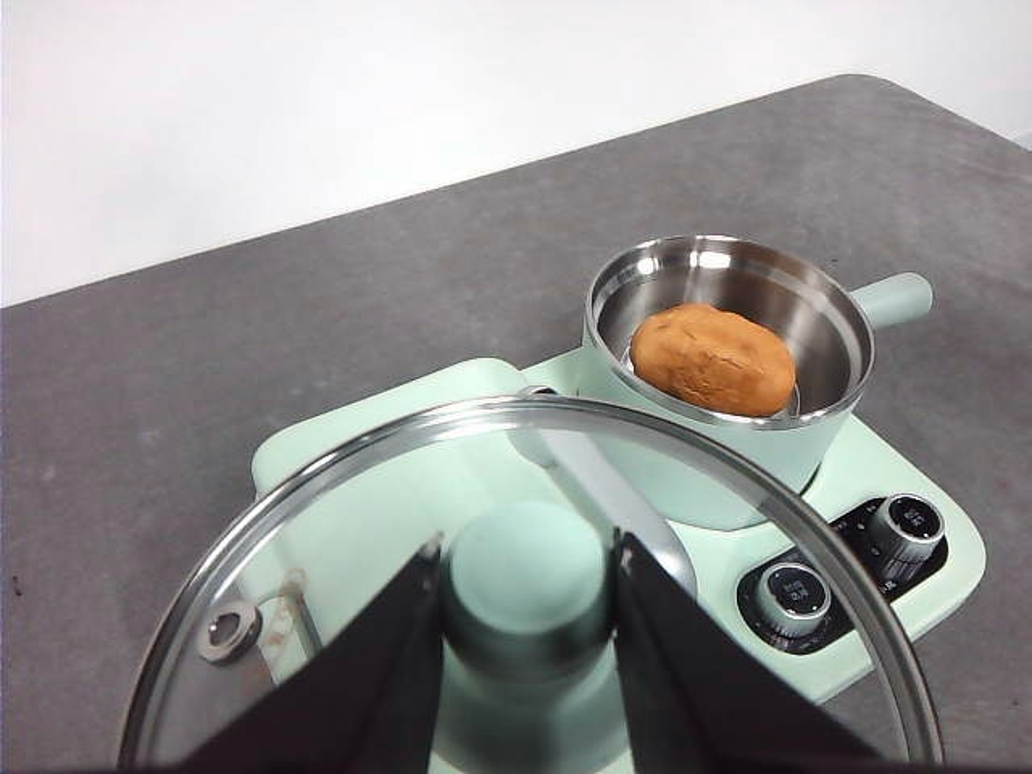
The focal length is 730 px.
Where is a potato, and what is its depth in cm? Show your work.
Pixel: (718, 362)
Edge pixels: (636, 333), (792, 385)
Size in the image = √((792 - 636)² + (385 - 333)²) = 164 px
Actual size ≈ 8.8 cm
Depth = focal length × actual size / size in the image = 730 × 8.8 / 164 = 39.2 cm
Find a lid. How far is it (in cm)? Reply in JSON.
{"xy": [518, 484], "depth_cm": 38.8}
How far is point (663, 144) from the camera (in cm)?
82.9
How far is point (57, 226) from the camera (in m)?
0.584
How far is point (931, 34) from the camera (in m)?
1.029
